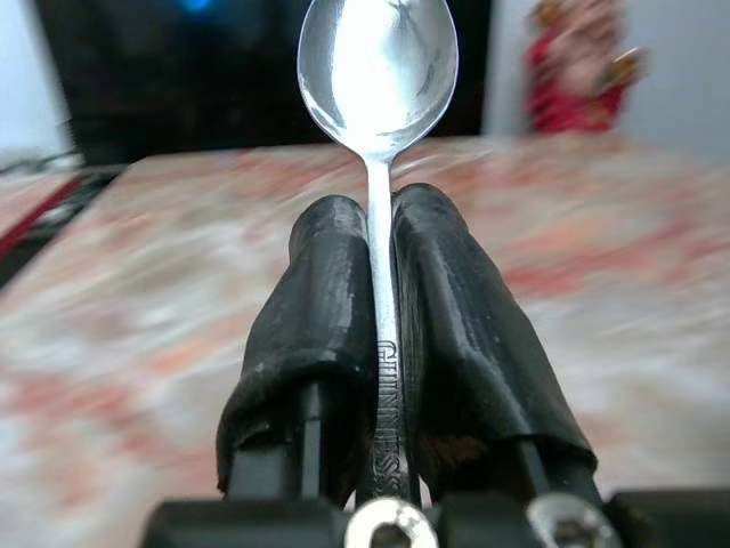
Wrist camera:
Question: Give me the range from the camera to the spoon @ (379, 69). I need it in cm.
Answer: Its depth is about 11.7 centimetres.

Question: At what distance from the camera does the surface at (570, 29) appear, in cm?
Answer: Its depth is about 126.9 centimetres.

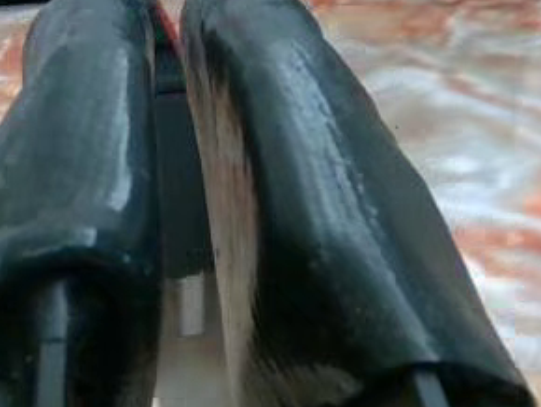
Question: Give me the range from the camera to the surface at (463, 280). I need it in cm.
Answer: Its depth is about 8.6 centimetres.

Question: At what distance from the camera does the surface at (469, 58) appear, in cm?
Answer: Its depth is about 65.2 centimetres.

